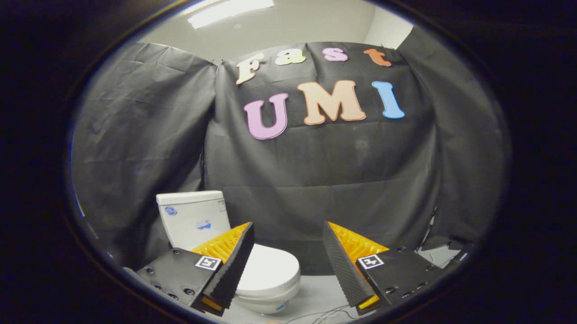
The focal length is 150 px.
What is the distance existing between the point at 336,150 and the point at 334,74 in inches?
21.56

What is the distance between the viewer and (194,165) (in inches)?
32.19

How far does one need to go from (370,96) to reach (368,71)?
253mm

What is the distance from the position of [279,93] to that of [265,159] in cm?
45.8

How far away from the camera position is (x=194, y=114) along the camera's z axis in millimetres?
770

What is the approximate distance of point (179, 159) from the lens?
2.296 feet

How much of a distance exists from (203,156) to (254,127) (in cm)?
43.0

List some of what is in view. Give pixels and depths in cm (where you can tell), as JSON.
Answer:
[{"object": "white toilet", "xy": [212, 234], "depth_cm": 59.4}, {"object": "lid", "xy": [271, 268]}, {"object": "bowl", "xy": [265, 301]}, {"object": "black cloth wall", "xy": [338, 179], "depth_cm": 71.0}]

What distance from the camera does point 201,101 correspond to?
0.81m

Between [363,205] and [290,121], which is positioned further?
[290,121]

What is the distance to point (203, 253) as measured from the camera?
0.07 metres

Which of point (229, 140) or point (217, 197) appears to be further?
point (229, 140)

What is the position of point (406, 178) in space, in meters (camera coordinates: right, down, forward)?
(0.614, 0.065, 0.618)

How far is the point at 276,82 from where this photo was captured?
77.5 cm

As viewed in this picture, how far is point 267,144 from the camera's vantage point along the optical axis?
80.6cm

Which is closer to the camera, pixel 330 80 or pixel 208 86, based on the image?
pixel 330 80

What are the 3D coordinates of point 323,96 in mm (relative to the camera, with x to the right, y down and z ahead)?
(167, -441, 702)

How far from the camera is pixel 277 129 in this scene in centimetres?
78.1
